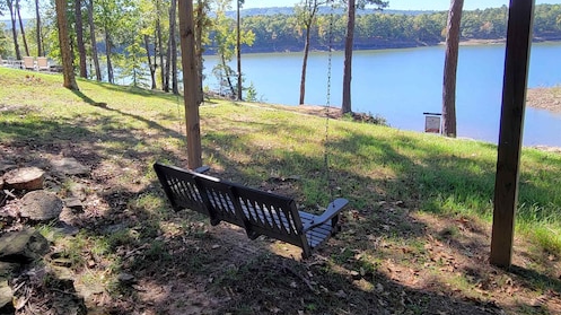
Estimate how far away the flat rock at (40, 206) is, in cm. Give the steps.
Edge pixels: (17, 205), (63, 205)
Physical size ~ 39.2 cm
Size in the image = 63 - 17 = 46 px
Focal length ~ 380 px
Distance = focal length * physical size / size in the image = 380 * 39.2 / 46 = 323.8 cm
